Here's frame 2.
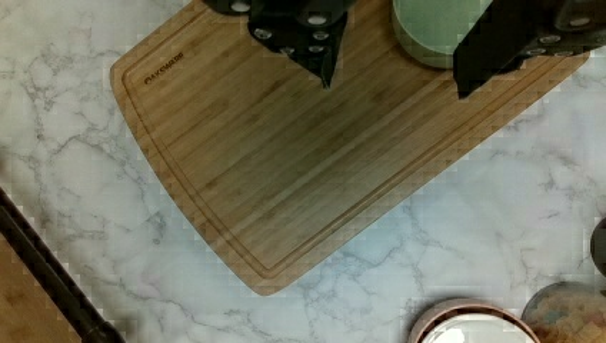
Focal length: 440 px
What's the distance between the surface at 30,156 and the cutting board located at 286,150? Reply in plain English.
The cutting board located at 286,150 lies at a distance from the surface at 30,156 of about 285 millimetres.
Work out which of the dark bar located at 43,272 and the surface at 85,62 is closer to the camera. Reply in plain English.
Depth-wise, of the dark bar located at 43,272 and the surface at 85,62, the nearer is the dark bar located at 43,272.
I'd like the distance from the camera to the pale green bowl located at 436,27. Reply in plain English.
The camera is separated from the pale green bowl located at 436,27 by 410 millimetres.
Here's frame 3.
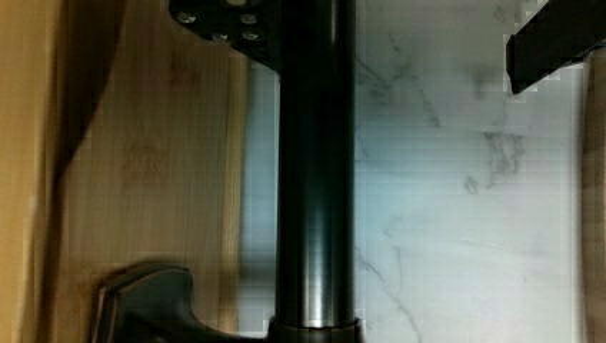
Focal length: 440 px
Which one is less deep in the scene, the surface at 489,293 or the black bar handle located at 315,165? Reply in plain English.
When the surface at 489,293 and the black bar handle located at 315,165 are compared by distance to the camera, the closer is the black bar handle located at 315,165.
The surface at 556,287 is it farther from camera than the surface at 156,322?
yep
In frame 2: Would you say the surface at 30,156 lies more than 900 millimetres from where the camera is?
nope
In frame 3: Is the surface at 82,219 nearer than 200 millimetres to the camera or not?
yep
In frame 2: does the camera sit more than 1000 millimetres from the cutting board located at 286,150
nope
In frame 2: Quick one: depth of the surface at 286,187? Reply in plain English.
The distance between the camera and the surface at 286,187 comes out to 436 millimetres.
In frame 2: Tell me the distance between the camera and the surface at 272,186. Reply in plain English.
The depth at the surface at 272,186 is 438 millimetres.
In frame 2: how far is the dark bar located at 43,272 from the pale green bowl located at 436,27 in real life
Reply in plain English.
The distance separating the pale green bowl located at 436,27 and the dark bar located at 43,272 is roughly 409 millimetres.
